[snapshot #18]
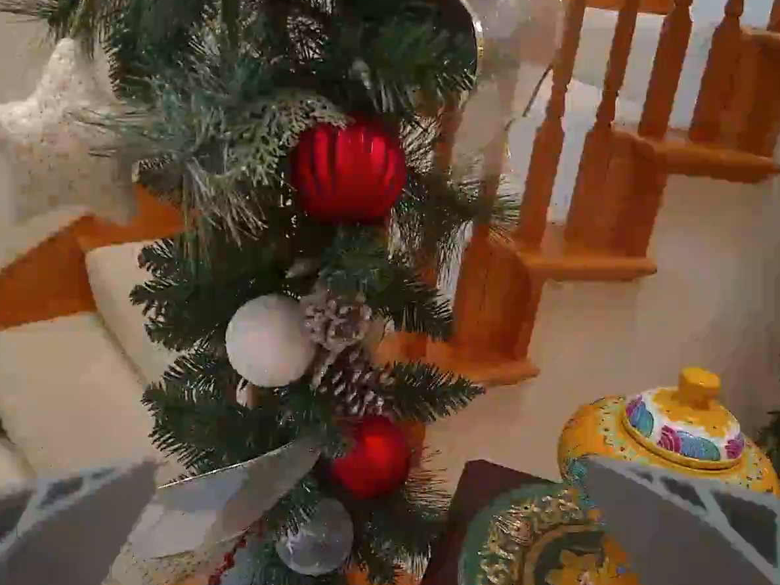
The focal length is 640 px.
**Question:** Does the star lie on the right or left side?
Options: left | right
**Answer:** left

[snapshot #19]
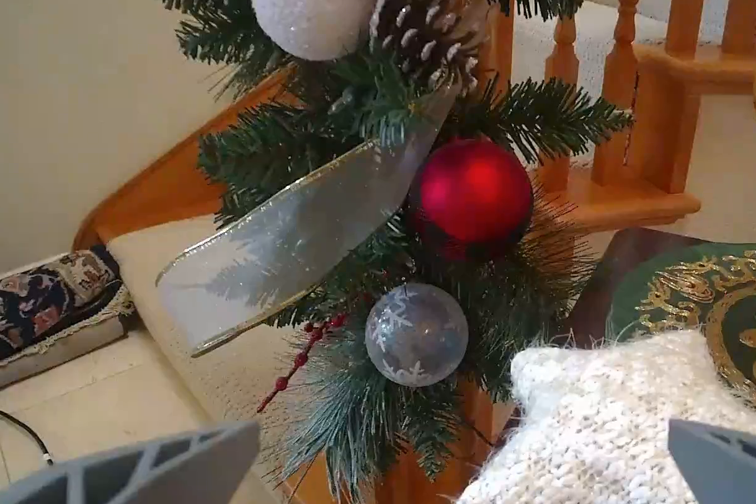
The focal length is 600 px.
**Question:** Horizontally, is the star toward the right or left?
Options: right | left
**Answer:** right

